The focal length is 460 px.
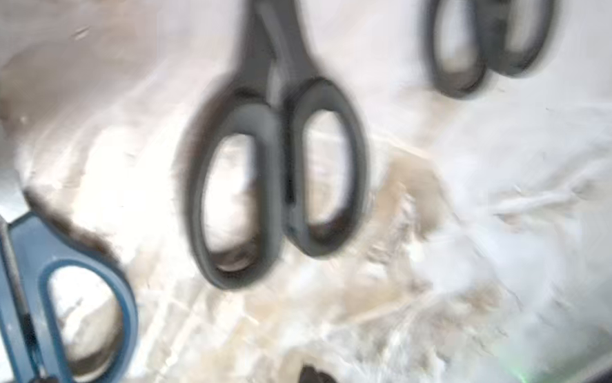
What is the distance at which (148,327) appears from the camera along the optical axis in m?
0.160

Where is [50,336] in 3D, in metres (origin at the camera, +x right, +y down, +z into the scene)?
(-0.077, 0.042, 0.132)

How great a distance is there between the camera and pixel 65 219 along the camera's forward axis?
128 mm

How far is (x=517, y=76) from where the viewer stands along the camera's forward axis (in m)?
0.200

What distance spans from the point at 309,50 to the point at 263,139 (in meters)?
0.030

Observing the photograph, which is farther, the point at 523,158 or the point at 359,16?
the point at 523,158

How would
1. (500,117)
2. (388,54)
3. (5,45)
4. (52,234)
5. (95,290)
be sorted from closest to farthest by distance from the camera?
(5,45) → (52,234) → (95,290) → (388,54) → (500,117)

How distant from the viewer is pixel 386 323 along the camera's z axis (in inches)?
8.92

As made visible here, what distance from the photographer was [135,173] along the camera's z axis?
0.135 metres

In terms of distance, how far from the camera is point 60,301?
13.8 cm

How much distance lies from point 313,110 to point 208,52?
0.039 meters

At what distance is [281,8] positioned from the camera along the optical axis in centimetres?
13.3

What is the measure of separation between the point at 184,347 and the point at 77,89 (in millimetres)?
99

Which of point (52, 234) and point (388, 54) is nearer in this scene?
point (52, 234)

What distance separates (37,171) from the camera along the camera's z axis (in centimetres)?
11.8

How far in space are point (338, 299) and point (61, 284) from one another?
11.1cm

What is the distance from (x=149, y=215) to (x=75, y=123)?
0.124ft

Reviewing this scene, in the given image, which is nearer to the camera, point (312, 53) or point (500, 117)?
point (312, 53)

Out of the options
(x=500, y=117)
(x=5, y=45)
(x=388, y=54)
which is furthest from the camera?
(x=500, y=117)

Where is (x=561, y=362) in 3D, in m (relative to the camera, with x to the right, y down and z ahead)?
(0.135, 0.086, 0.319)

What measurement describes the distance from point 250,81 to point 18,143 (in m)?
0.070

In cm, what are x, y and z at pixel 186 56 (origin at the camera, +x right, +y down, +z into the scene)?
(-3.5, -3.7, 12.9)

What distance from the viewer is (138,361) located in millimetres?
164
